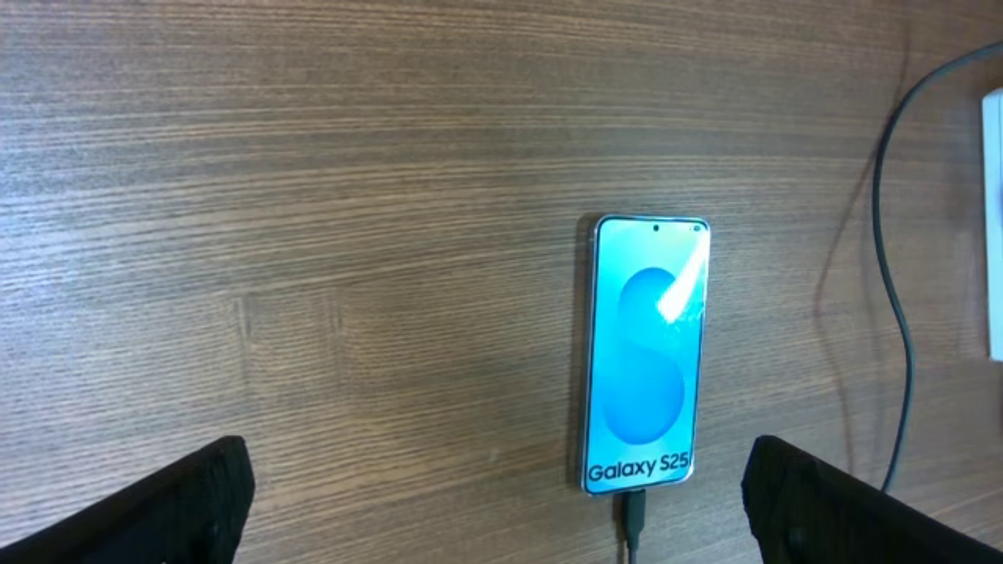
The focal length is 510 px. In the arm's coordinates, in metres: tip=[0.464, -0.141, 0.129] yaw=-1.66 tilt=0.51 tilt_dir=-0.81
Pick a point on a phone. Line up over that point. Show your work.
Phone: at (646, 357)
Where the gripper would land: (390, 335)
Error right in the picture ≈ 0.131 m
Error up in the picture ≈ -0.018 m
Picture right, in the arm's axes = (cos(yaw), sin(yaw)) = (cos(-1.66), sin(-1.66)) = (-0.089, -0.996)
Picture up, in the arm's axes = (-sin(yaw), cos(yaw)) = (0.996, -0.089)
Move = error right × picture right + error up × picture up = 0.131 × (-0.089, -0.996) + (-0.018) × (0.996, -0.089) = (-0.030, -0.129) m
Goal = tip + move = (0.464, -0.141) + (-0.030, -0.129) = (0.434, -0.270) m
Length of the move = √((-0.030)² + (-0.129)²) = 0.132 m
Lined up already (within 0.02 m)? 0.132 ≥ 0.02, so no
